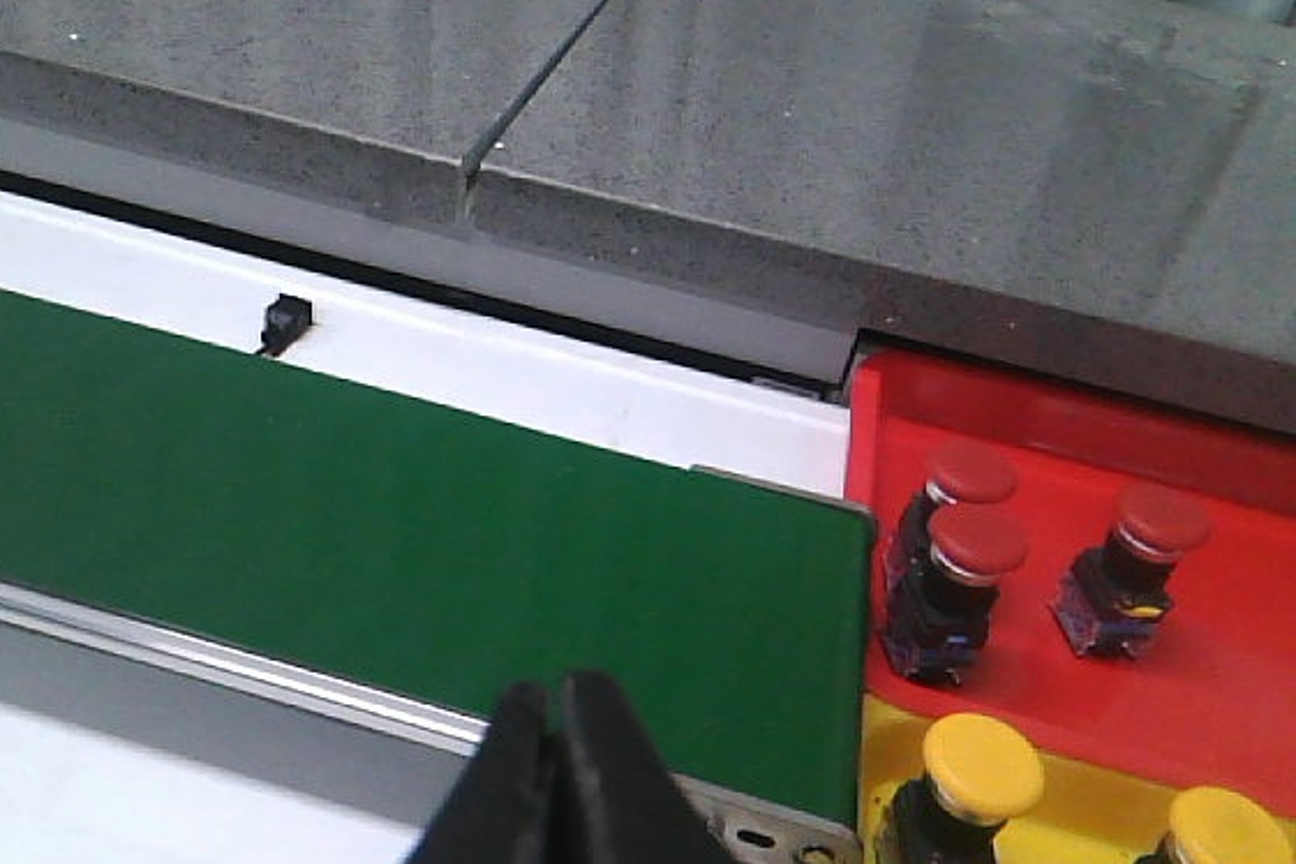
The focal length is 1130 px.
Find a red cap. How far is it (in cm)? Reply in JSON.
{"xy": [969, 472], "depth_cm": 47.4}
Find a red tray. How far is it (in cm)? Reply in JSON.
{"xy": [1200, 712], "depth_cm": 48.6}
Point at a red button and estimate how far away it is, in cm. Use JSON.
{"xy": [1160, 518], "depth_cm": 46.5}
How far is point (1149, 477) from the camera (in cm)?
61.1
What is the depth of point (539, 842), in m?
0.08
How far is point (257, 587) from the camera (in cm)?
39.4
